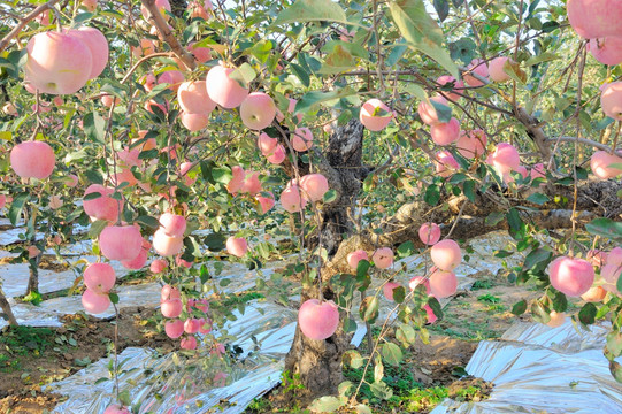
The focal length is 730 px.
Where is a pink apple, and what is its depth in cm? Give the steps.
Position in the image: (58, 62)
Opposite edges: (28, 54), (90, 71)
Apparent size = √((90 − 28)² + (71 − 54)²) = 64 px
True size ≈ 8.3 cm
Distance from the camera = focal length × true size ÷ apparent size = 730 × 8.3 ÷ 64 = 94.7 cm
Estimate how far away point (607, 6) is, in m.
0.860
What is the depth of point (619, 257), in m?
1.242
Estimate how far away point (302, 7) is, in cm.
84.0
